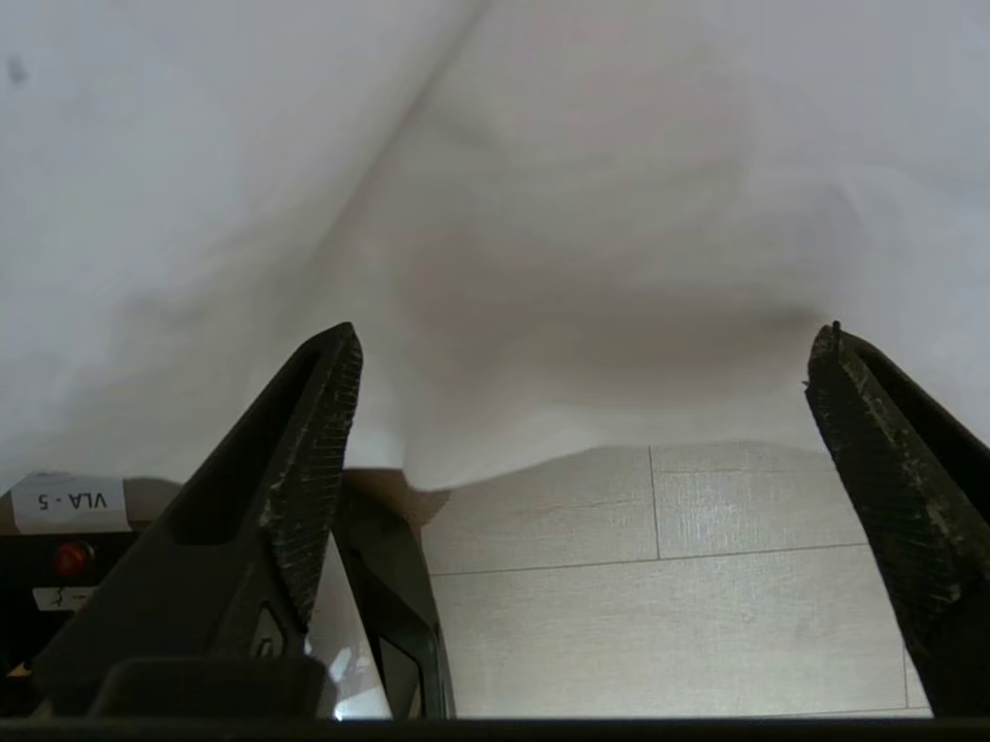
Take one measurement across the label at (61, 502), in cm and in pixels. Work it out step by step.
Physical size ≈ 10.6 cm
Edge pixels: (11, 504), (125, 501)
Size in the image = √((125 − 11)² + (504 − 501)²) = 114 px
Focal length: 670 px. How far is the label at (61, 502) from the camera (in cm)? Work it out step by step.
Depth = focal length × physical size / size in the image = 670 × 10.6 / 114 = 62.3 cm
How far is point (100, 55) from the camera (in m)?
0.124
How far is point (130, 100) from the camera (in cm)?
12.7
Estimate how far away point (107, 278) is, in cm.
14.3
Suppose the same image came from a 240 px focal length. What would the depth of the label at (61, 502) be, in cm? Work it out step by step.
Depth = focal length × physical size / size in the image = 240 × 10.6 / 114 = 22.3 cm
